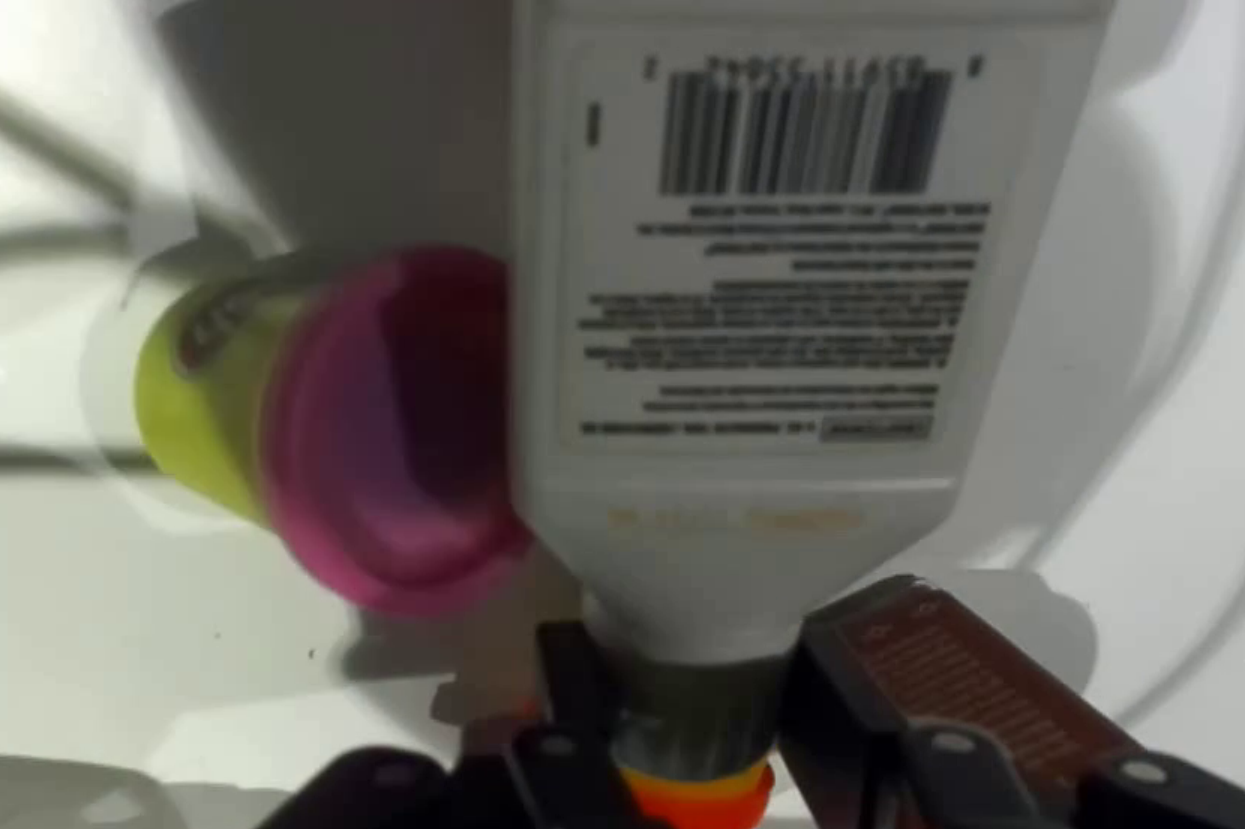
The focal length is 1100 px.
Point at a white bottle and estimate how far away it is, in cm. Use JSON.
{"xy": [791, 155], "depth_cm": 10.6}
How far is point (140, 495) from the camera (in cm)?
20.4
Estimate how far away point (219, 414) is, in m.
0.154
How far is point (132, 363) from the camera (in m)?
0.193
